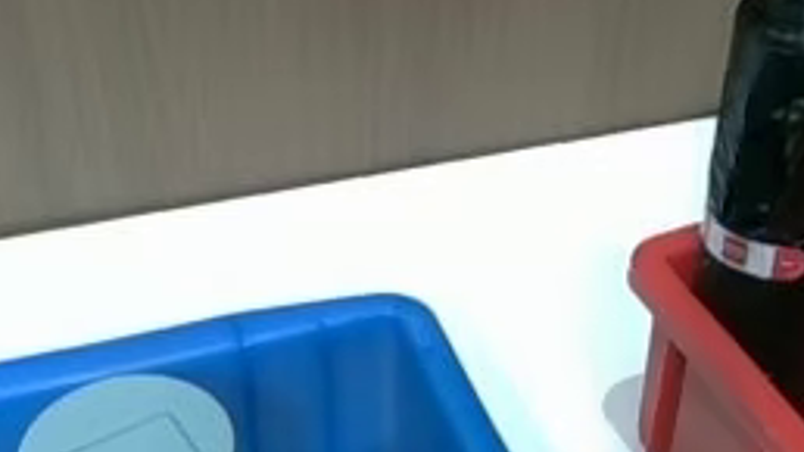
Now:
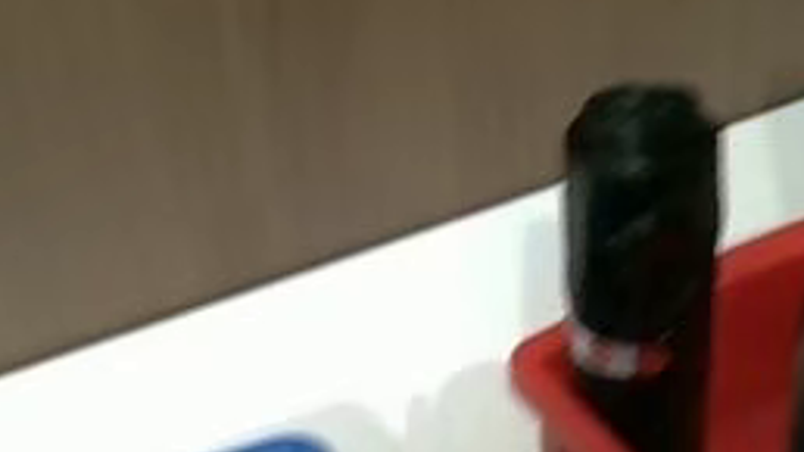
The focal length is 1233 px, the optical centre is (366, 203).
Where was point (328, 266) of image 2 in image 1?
[438, 166]
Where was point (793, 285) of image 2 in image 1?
out of view
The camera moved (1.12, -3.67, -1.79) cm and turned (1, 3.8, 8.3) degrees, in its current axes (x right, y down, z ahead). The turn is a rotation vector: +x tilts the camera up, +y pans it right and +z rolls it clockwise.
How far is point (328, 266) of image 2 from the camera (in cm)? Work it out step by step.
In image 1: (438, 166)
Lens distortion: small
Corrected for the turn = (438, 166) rotated by (-1, -3.8, -8.3) degrees = (352, 183)
Disparity in y = 183 − 266 = -83 px
Pixels from centre = 183 − 203 = -20 px
Depth = (focal length × move down − pixels from centre × move ahead) / disparity = (1233 × (-3.67) − (-20) × (-1.79)) / (-83) = (-4525.11 − 35.8) / (-83) = -4560.91 / (-83) = 55.0 cm
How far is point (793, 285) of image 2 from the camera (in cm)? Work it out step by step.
In image 1: out of view, so can't triangulate
Depth by eye ≈ 42.1 cm
